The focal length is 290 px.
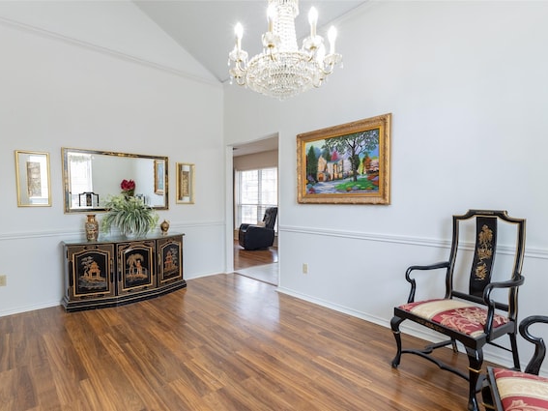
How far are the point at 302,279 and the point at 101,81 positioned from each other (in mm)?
3643

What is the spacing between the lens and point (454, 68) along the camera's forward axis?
2443 millimetres

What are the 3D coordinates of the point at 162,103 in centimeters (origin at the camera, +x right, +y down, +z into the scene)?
(-165, -150, 426)

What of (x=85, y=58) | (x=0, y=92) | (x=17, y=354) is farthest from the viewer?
(x=85, y=58)

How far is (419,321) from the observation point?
2014 millimetres

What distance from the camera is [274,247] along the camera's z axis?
7.54 metres

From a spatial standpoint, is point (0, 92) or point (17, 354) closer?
point (17, 354)

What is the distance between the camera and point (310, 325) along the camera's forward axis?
2.92 meters

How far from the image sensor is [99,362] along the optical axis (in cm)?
219

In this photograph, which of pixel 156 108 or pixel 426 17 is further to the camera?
pixel 156 108

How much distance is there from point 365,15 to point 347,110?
0.93m

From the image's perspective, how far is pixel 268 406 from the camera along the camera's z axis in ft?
5.78

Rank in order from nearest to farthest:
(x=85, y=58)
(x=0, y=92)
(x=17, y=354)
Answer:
(x=17, y=354), (x=0, y=92), (x=85, y=58)

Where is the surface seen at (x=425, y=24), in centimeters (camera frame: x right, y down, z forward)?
(133, -159, 260)

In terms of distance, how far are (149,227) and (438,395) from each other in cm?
344

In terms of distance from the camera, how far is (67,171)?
135 inches

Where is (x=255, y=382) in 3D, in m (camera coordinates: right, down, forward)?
(-0.13, 1.21, 1.99)

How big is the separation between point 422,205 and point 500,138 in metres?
0.75

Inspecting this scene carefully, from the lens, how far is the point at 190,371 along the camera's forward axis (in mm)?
2102

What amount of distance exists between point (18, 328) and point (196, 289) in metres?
1.89

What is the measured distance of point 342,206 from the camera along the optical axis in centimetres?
327

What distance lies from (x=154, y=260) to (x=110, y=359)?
158cm

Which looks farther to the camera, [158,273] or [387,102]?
[158,273]
